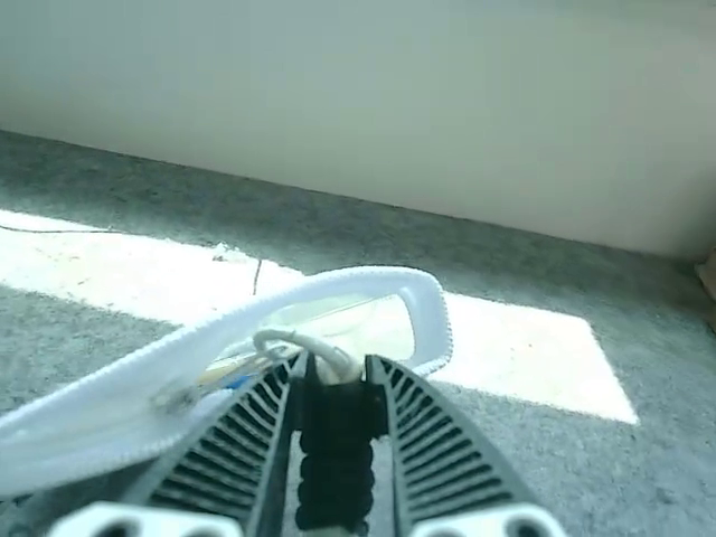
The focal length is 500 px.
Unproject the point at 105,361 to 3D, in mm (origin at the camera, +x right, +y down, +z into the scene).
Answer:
(-166, 58, 316)

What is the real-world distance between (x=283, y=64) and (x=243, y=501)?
415 mm

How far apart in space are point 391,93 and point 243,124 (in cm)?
14.3

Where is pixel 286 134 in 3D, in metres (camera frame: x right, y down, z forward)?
(-0.080, -0.127, 0.477)

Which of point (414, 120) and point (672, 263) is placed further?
point (672, 263)

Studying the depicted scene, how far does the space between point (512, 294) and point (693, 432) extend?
0.157 meters

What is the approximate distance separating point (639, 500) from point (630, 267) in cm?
24.8

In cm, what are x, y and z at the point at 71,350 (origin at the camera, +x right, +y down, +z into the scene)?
(-18.9, 5.1, 31.9)

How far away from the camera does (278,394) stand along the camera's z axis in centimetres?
11.0

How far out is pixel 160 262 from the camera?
0.394m

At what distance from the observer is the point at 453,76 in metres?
0.423

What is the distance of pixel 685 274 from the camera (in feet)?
1.596

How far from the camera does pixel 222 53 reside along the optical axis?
1.414ft

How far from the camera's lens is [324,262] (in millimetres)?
424

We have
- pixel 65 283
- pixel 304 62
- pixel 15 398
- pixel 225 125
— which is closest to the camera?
pixel 15 398

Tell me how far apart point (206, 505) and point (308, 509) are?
3.8 cm

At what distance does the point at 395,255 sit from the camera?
1.460 ft

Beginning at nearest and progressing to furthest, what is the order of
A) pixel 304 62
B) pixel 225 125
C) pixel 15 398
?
pixel 15 398
pixel 304 62
pixel 225 125

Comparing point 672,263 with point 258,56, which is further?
point 672,263

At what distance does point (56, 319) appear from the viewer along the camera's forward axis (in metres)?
0.336

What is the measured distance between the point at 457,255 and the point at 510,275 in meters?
0.050

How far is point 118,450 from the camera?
0.440 ft
